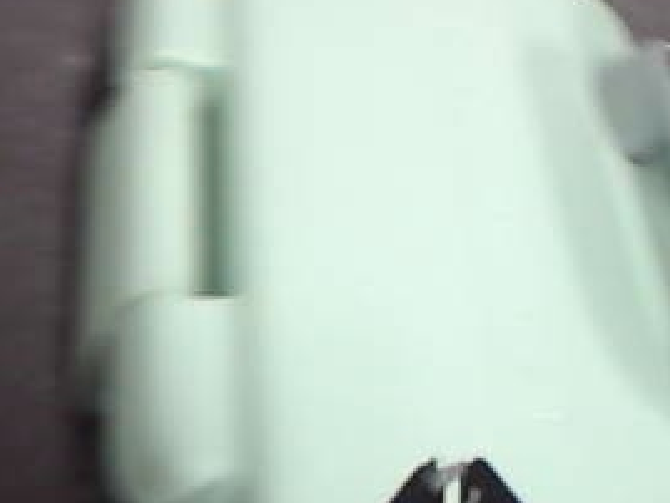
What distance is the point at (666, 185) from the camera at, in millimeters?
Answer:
354
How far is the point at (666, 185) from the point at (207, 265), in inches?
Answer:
5.9
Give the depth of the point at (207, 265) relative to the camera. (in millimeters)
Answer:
301
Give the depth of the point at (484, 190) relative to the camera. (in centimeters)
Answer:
34.1
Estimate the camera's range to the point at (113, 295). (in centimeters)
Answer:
29.8
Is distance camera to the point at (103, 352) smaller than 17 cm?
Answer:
No.
